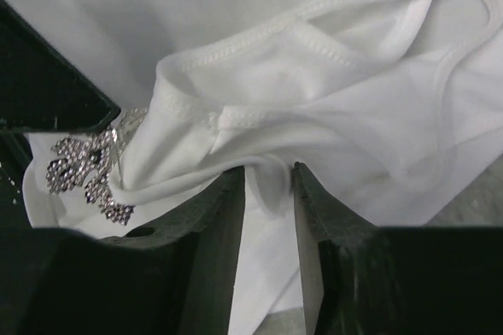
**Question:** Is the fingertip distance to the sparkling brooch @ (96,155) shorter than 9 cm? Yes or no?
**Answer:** Yes.

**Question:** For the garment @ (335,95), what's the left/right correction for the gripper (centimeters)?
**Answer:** 3.0 cm to the right, roughly.

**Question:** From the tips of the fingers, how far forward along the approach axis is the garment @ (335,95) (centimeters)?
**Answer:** Estimated 2.7 cm.

